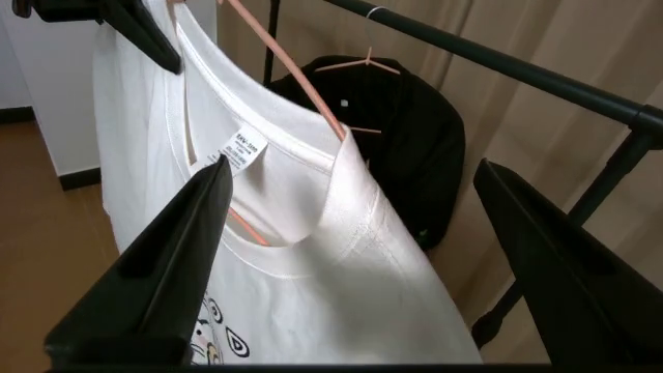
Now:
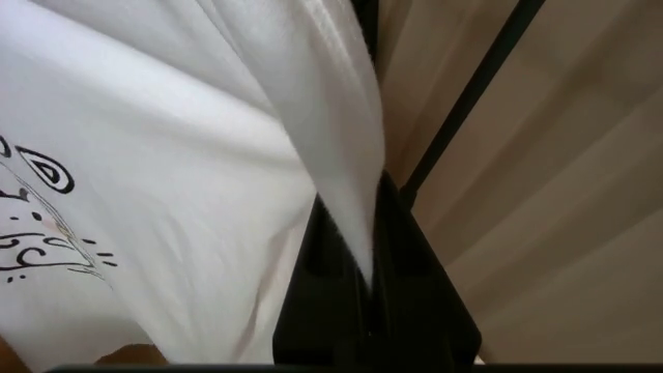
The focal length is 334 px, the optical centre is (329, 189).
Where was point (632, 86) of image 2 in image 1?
out of view
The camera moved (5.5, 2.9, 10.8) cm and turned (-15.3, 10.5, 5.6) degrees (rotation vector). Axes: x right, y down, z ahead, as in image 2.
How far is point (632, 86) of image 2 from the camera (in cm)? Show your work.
In image 1: out of view, so can't triangulate
Depth ≈ 54.6 cm
